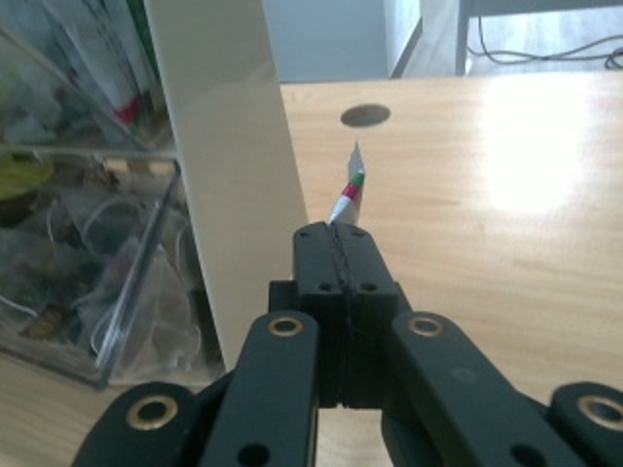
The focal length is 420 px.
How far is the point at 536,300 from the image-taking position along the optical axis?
0.242m

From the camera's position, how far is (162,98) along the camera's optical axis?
0.162m

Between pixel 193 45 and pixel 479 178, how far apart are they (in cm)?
24.4

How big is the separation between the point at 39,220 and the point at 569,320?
289 mm

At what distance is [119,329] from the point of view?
6.73 inches

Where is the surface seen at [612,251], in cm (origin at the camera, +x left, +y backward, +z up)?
(-17.9, -25.8, -1.1)

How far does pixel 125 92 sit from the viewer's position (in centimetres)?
14.9

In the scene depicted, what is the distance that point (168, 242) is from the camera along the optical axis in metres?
0.189

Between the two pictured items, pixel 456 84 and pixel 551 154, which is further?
pixel 456 84

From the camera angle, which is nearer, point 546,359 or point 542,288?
point 546,359

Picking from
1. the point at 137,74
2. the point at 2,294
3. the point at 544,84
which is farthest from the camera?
the point at 544,84

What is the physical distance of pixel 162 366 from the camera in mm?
192

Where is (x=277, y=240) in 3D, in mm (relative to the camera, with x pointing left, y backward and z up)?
(21, -259, -4)

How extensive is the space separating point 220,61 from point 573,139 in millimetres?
297

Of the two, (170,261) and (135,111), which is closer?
(135,111)

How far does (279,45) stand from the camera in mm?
1825

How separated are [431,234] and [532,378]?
0.112m

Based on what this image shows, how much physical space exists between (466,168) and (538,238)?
0.088m

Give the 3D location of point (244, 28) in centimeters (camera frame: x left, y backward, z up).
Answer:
(3.3, -20.2, 9.9)

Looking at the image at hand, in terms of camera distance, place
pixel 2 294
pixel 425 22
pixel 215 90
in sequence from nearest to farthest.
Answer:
pixel 215 90 → pixel 2 294 → pixel 425 22

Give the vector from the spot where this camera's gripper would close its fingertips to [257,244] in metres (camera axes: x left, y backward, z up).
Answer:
(0.034, -0.124, 0.000)

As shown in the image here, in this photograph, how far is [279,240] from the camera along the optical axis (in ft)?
0.857

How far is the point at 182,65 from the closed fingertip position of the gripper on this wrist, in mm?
100

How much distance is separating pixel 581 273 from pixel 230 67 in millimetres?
225

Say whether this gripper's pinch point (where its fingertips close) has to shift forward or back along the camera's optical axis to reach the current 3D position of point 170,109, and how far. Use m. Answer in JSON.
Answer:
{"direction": "forward", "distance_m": 0.043}

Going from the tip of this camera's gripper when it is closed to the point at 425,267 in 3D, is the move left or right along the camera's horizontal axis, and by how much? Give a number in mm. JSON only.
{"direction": "right", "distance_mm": 68}

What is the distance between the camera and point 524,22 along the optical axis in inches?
85.70
